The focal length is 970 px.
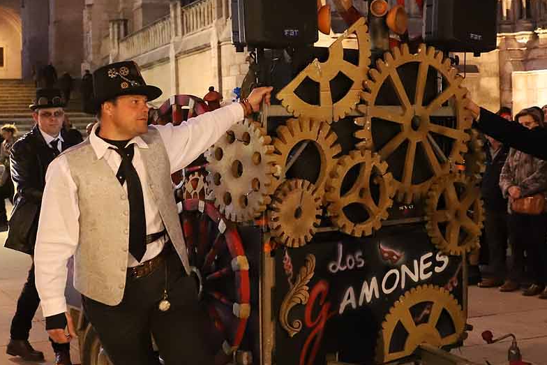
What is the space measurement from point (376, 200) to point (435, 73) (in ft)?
2.60

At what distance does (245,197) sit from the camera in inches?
181

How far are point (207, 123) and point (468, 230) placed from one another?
5.50 ft

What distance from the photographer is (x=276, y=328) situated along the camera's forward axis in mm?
4588

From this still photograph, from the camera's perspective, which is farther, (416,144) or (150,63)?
(150,63)

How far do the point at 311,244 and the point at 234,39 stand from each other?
1.07m

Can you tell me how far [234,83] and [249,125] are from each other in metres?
18.2

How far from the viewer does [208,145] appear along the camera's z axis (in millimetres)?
4352

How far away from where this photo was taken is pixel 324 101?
183 inches

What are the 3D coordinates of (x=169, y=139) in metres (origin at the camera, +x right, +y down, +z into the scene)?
(-0.46, -0.19, 4.24)

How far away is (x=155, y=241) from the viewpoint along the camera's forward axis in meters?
4.00

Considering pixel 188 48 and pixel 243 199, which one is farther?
pixel 188 48

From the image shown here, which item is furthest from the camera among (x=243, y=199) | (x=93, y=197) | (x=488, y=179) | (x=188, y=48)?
(x=188, y=48)

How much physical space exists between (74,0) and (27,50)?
9765 millimetres

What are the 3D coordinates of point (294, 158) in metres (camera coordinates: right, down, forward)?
(0.10, -0.12, 4.56)

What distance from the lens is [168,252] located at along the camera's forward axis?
4039 mm

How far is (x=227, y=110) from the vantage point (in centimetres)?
435

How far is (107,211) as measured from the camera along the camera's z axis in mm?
3875

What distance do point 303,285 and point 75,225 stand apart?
1.24 m

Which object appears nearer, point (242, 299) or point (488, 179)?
point (242, 299)

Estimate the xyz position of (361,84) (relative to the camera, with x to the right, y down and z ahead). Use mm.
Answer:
(438, -488, 4770)

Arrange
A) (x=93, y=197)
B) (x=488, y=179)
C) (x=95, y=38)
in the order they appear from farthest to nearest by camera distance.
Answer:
(x=95, y=38)
(x=488, y=179)
(x=93, y=197)

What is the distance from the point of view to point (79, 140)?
6674 mm
